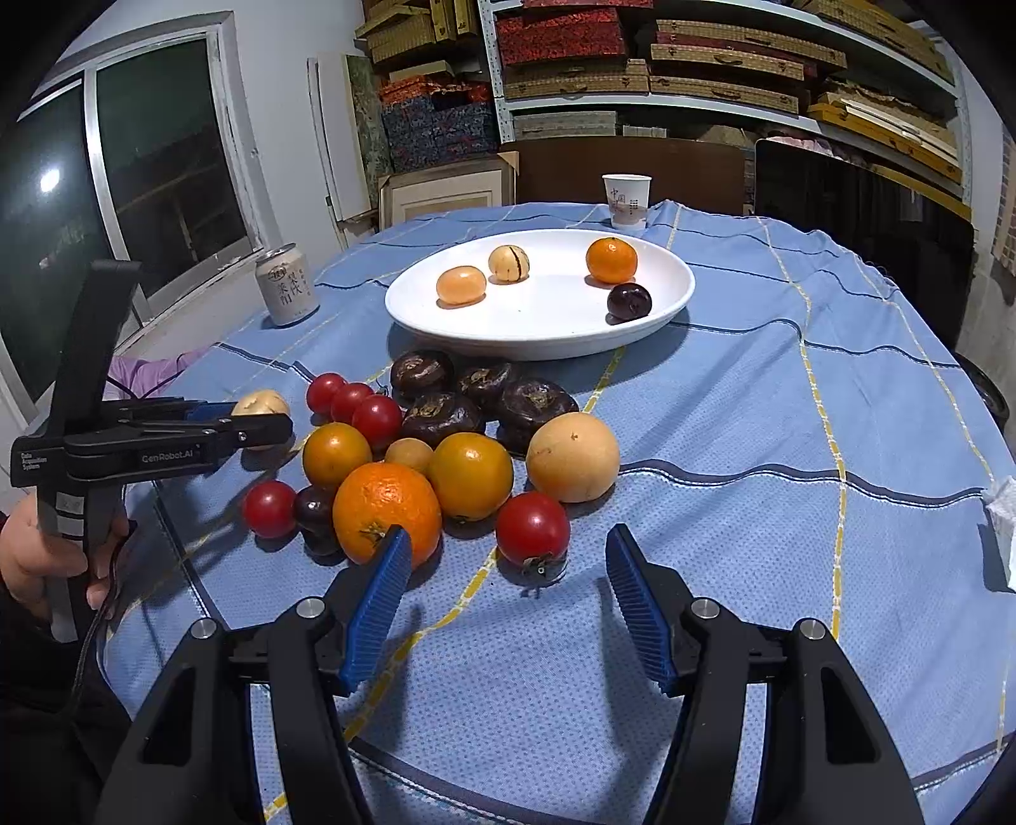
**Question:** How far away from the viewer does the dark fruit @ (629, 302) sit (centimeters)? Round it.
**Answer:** I'd estimate 26 centimeters.

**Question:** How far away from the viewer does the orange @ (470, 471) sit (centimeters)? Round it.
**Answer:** I'd estimate 16 centimeters.

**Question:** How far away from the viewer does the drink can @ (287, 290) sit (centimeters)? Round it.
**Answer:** I'd estimate 37 centimeters.

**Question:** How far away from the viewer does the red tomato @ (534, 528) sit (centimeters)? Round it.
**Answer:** I'd estimate 14 centimeters.

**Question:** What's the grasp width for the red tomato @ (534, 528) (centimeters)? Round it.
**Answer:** Around 3 centimeters across.

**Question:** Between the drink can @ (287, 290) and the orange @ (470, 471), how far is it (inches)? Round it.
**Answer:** Roughly 15 inches in a straight line.

